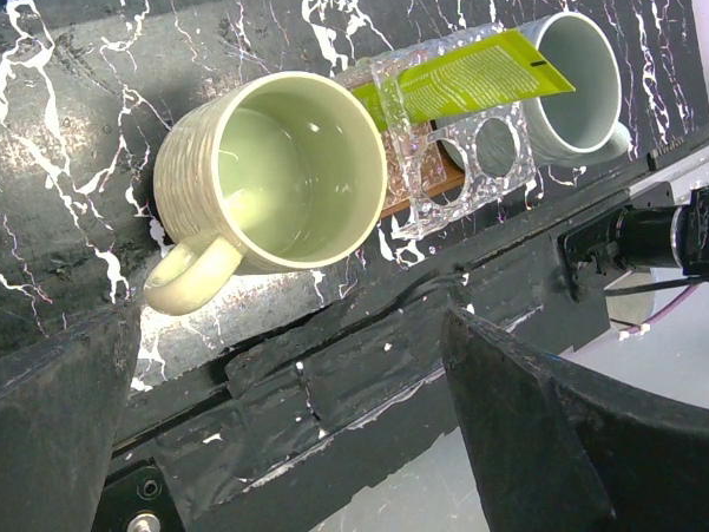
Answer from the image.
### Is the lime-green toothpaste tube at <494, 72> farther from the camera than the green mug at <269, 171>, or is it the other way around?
The green mug

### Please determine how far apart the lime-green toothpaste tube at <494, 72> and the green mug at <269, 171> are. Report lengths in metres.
0.135 m

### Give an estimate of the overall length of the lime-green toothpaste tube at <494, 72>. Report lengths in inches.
2.7 in

